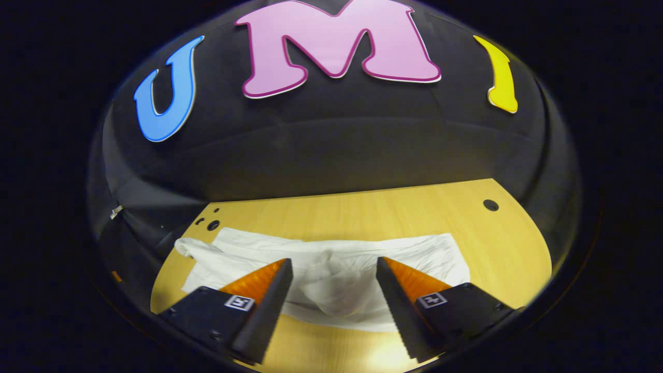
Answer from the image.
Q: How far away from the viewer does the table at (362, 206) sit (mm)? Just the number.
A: 475
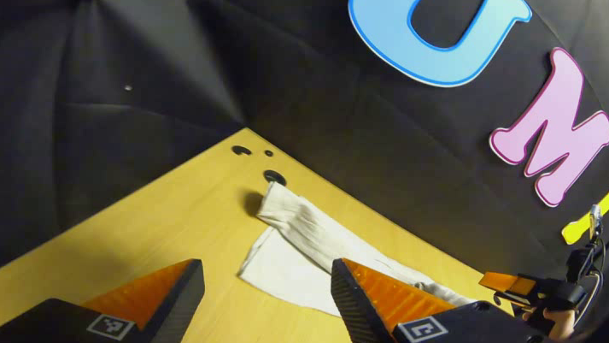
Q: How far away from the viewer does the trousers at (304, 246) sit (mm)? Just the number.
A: 442
